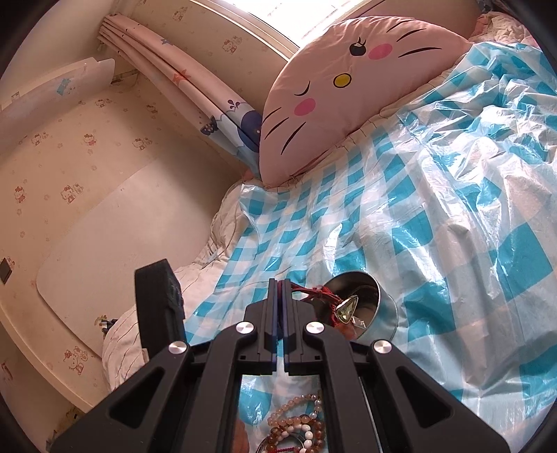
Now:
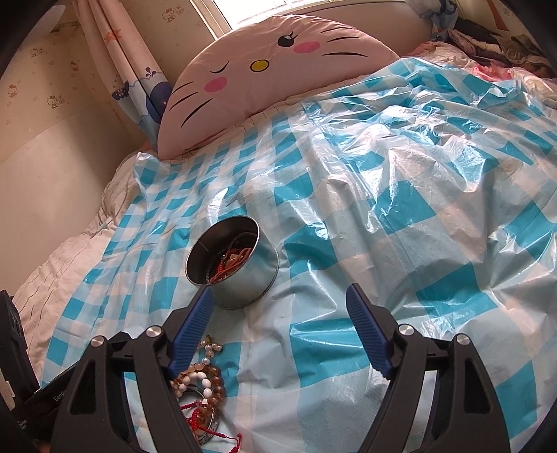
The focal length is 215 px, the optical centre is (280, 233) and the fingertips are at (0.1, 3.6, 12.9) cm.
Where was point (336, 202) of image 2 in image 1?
[457, 255]
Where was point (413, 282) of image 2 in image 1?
[519, 356]
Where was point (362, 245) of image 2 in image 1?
[481, 309]
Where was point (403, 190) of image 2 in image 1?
[523, 237]
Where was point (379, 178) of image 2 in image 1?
[498, 219]
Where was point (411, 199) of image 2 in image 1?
[530, 250]
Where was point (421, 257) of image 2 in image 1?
[532, 329]
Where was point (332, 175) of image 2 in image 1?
[451, 219]
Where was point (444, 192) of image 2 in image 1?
out of view
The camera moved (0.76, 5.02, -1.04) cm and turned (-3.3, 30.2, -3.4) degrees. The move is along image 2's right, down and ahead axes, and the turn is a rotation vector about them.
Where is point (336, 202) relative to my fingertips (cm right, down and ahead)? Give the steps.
Same point in image 1: (457, 255)
Lens distortion: too large to triangulate
Depth by eye: about 22.4 cm
Right of the camera: about 6.0 cm
Down from the camera: about -3.4 cm
From the fingertips = (right, down, depth) - fingertips = (6.0, -3.4, 22.4) - (0.1, 3.6, 12.9) = (5.9, -7.0, 9.5) cm
Between the fingers? no
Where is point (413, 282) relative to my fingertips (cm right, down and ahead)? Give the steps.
Same point in image 1: (519, 356)
Lens distortion: too large to triangulate
Depth by eye: about 14.2 cm
Right of the camera: about 10.4 cm
Down from the camera: about 3.8 cm
From the fingertips = (right, down, depth) - fingertips = (10.4, 3.8, 14.2) - (0.1, 3.6, 12.9) = (10.3, 0.2, 1.3) cm
Between the fingers? no
